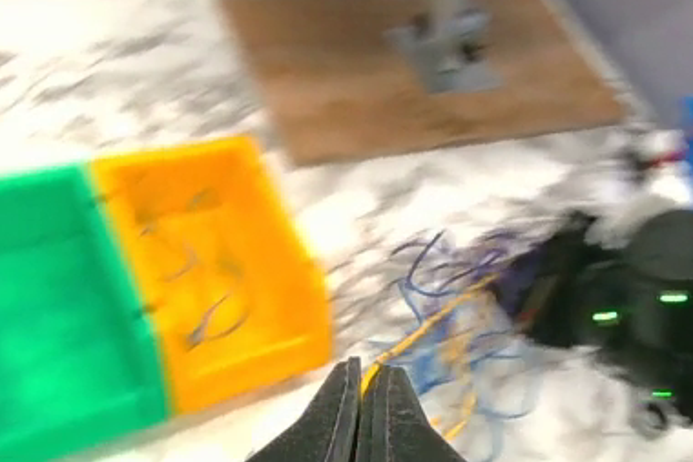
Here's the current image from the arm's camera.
To pick up the orange bin at (225, 273), how wide is it across? No need to be exact. Don't use digits.
Twelve centimetres.
What's the biggest dimension of the orange bin at (225, 273)? No need to be exact. Don't use digits.
Eighteen centimetres.
Depth to the orange bin at (225, 273), please. No need to be exact. Don't use digits.
Fifty-seven centimetres.
